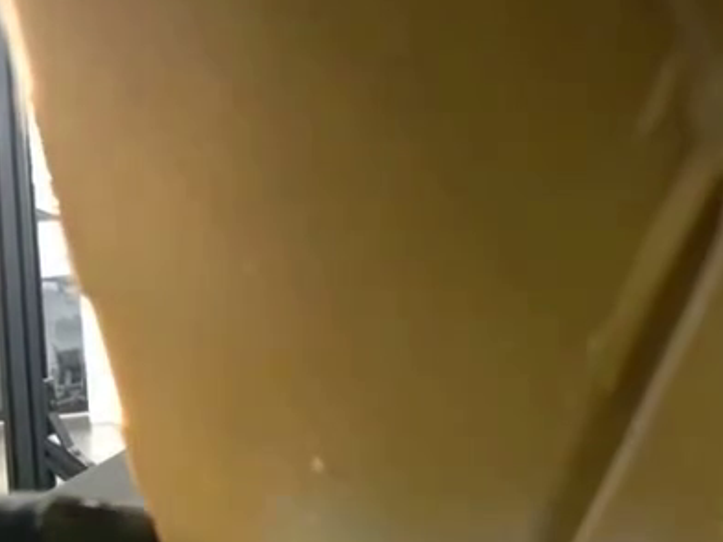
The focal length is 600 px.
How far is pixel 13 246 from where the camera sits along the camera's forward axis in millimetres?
615

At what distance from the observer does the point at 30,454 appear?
59.6 centimetres

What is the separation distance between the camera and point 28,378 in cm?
60.4

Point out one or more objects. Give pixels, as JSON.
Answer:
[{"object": "bare cardboard", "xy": [498, 306]}]

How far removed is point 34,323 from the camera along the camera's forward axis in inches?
24.09

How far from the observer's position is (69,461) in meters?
0.605

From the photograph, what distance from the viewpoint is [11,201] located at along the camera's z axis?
62.0cm
